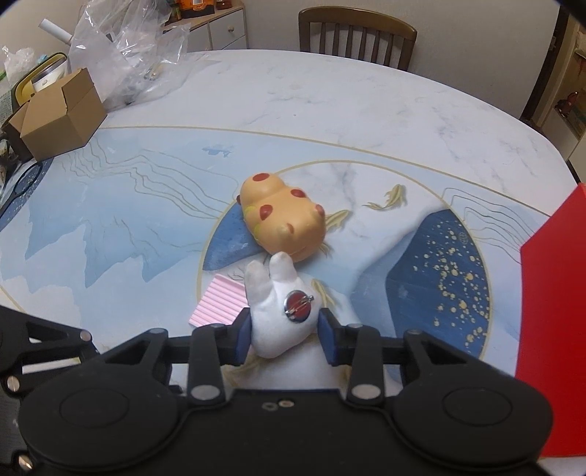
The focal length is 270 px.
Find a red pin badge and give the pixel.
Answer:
(297, 305)

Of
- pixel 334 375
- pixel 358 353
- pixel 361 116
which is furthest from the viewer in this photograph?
pixel 361 116

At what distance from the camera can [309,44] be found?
84.8cm

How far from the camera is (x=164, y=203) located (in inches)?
9.57

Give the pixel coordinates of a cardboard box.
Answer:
(62, 113)

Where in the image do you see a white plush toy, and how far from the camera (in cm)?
[278,318], 12.4 cm

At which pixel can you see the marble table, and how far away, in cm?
[366, 117], 30.7 cm

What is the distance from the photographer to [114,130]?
1.066 feet

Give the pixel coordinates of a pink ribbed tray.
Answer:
(219, 301)

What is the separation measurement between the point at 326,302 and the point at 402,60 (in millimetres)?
1044

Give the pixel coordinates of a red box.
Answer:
[552, 329]

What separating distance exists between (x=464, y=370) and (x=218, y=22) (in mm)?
1087

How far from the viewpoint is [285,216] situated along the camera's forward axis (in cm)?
17.1

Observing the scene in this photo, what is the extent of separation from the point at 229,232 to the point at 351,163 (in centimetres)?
13.9

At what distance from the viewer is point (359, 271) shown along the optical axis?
202 millimetres

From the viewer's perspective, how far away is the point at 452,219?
0.23 meters

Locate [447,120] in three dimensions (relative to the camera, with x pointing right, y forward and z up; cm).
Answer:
(23.4, 31.5, 19.1)

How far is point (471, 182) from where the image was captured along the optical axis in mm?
252

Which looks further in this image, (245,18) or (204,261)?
(245,18)

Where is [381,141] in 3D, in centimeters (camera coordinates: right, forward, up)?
(10.7, 28.1, 12.4)

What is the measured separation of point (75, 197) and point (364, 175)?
1.099 ft

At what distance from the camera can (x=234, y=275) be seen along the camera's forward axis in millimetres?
202

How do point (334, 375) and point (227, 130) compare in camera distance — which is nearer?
point (334, 375)
